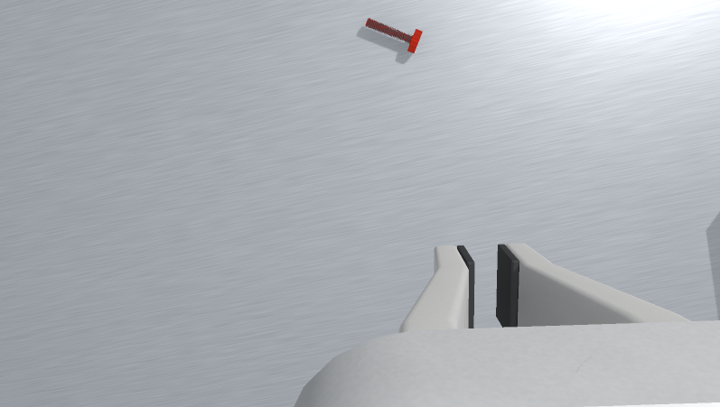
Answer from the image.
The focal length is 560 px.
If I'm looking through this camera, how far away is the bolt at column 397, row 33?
roughly 35 centimetres
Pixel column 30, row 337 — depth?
roughly 39 centimetres
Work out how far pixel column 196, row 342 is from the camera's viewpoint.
roughly 39 centimetres
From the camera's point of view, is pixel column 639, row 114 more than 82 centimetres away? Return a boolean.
false
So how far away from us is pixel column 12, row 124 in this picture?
roughly 38 centimetres
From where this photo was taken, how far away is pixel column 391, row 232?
roughly 37 centimetres
